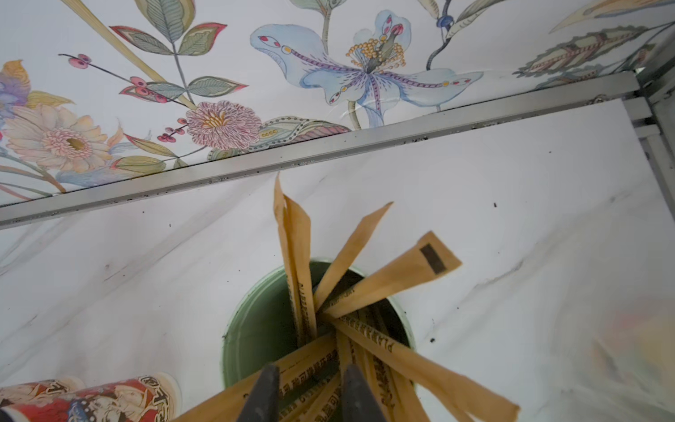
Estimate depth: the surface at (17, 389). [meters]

~0.27 m

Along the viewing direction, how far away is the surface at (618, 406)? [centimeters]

~25 cm

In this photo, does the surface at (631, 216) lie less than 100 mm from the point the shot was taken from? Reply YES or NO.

NO

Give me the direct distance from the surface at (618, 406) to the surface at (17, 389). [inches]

~21 in

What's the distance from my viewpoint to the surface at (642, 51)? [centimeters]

~33 cm

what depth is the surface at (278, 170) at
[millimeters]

~364 mm

